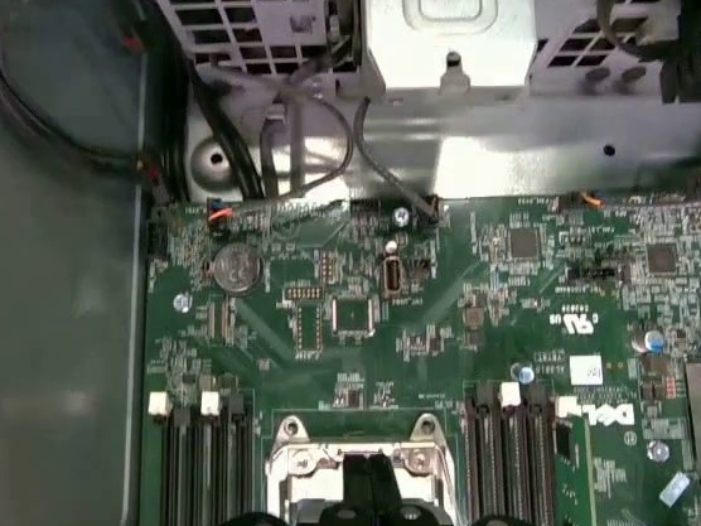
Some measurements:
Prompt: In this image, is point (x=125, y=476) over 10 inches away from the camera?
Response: no

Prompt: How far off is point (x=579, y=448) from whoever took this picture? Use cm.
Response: Roughly 17.6 centimetres from the viewpoint.

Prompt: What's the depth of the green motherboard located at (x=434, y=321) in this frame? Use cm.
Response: Roughly 21.0 centimetres.

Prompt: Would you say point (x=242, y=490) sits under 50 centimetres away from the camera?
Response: yes

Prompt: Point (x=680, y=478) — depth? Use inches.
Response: It's roughly 7.9 inches from the lens.

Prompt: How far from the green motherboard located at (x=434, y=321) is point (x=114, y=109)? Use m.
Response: I'd say 0.153 metres.

